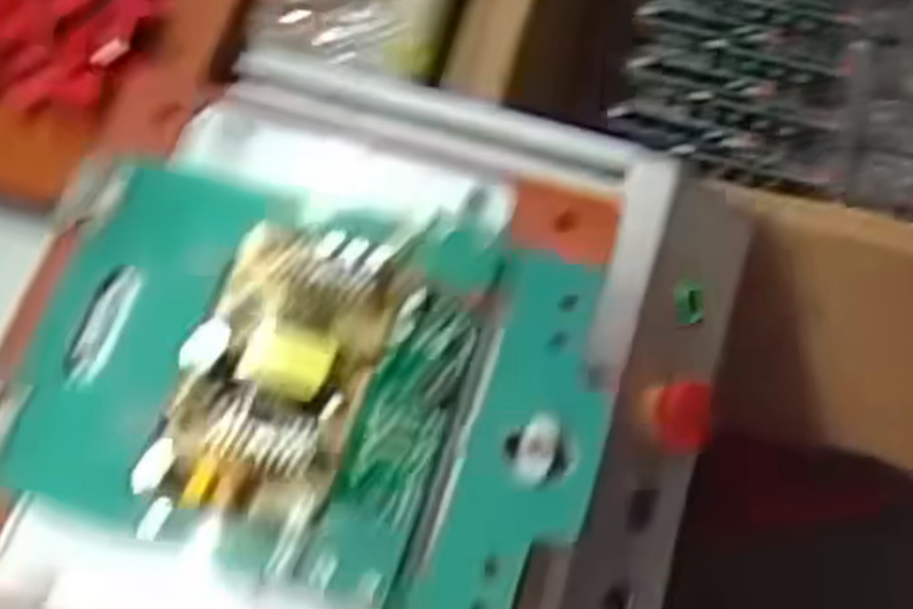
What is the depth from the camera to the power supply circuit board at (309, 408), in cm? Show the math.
Edges: (414, 235), (284, 568)
Physical size across the line of sight ≈ 12.1 cm
Size in pixels = √((414 - 284)² + (568 - 235)²) = 357 px
Focal length ≈ 1190 px
Depth = focal length × physical size / size in pixels = 1190 × 12.1 / 357 = 40.3 cm
